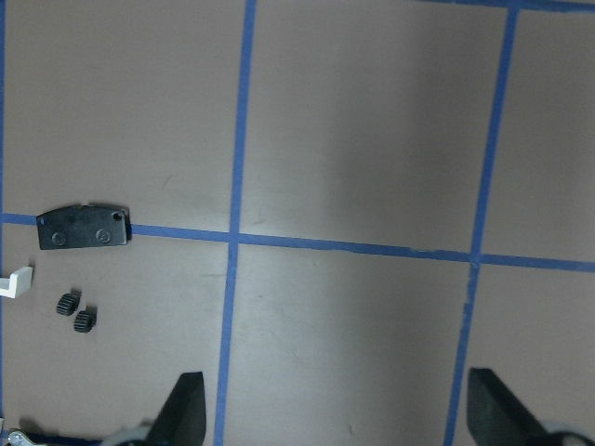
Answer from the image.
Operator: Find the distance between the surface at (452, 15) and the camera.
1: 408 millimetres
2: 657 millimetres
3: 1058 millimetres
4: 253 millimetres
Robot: 1
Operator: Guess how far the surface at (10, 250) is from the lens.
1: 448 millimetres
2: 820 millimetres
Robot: 1
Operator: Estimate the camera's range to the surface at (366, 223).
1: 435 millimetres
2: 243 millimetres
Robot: 1
